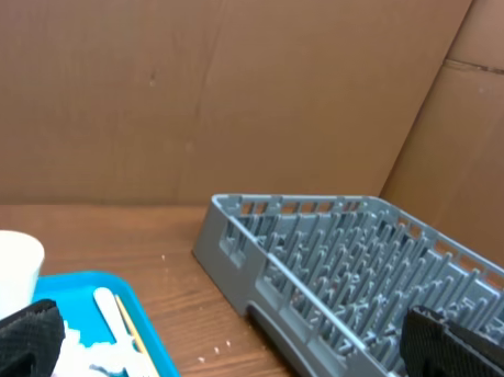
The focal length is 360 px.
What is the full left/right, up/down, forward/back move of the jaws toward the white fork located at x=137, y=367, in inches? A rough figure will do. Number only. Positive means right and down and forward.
(-4, 10, 7)
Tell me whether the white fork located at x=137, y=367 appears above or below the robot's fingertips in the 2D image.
below
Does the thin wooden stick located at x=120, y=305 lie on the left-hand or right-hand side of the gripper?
left
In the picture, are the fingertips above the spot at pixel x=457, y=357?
yes
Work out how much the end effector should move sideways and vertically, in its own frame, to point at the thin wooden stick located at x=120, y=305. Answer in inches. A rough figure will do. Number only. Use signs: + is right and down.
(-5, 10)
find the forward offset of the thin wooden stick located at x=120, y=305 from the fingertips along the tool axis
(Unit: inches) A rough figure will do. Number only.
10
